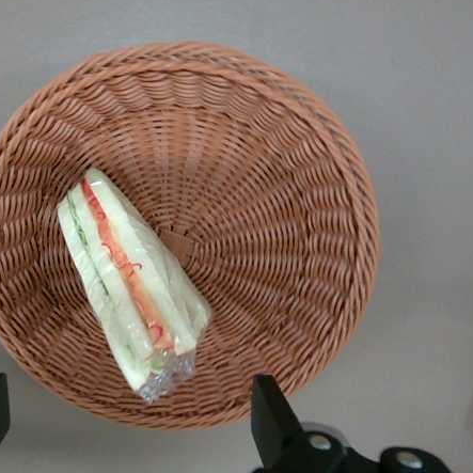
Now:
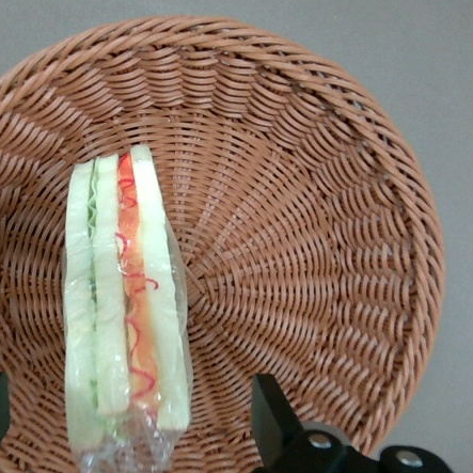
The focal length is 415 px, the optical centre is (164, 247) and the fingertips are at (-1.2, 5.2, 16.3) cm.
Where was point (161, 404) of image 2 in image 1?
[172, 340]
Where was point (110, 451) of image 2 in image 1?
[157, 380]
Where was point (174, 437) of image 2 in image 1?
[189, 356]
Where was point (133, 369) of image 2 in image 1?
[148, 327]
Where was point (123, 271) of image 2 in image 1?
[117, 266]
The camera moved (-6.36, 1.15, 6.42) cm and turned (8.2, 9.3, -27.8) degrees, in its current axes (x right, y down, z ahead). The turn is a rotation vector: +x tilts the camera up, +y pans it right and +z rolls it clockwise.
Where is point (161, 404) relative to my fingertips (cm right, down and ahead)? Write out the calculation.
Match in image 1: (172, 340)
Lens distortion: small
Corrected for the turn = (172, 340) rotated by (-8.2, -9.3, 27.8) degrees = (43, 381)
Disparity in x = 43 - 161 = -118 px
Pixels from centre = 43 - 164 = -121 px
Depth = (focal length · move right - pixels from centre · move ahead) / disparity = (415 · (-6.36) - (-121) · 6.42) / (-118) = (-2639.4 - (-776.82)) / (-118) = -1862.58 / (-118) = 15.8 cm
Right of the camera = (x - centre x) · depth / focal length = (161 - 164) · 15.8 / 415 = -0.1 cm
Down from the camera = (y - centre y) · depth / focal length = (404 - 247) · 15.8 / 415 = 6.0 cm
From the fingertips = (right, down, depth) - fingertips = (-0.1, 6.0, 15.8) - (-1.2, 5.2, 16.3) = (1.1, 0.8, -0.5) cm
Between the fingers? yes
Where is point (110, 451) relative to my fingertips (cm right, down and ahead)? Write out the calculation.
Match in image 1: (157, 380)
Lens distortion: small
Corrected for the turn = (157, 380) rotated by (-8.2, -9.3, 27.8) degrees = (7, 414)
Disparity in x = 7 - 110 = -103 px
Pixels from centre = 7 - 164 = -157 px
Depth = (focal length · move right - pixels from centre · move ahead) / disparity = (415 · (-6.36) - (-157) · 6.42) / (-103) = (-2639.4 - (-1007.94)) / (-103) = -1631.46 / (-103) = 15.8 cm
Right of the camera = (x - centre x) · depth / focal length = (110 - 164) · 15.8 / 415 = -2.1 cm
Down from the camera = (y - centre y) · depth / focal length = (451 - 247) · 15.8 / 415 = 7.8 cm
From the fingertips = (right, down, depth) - fingertips = (-2.1, 7.8, 15.8) - (-1.2, 5.2, 16.3) = (-0.9, 2.6, -0.5) cm
Between the fingers? no
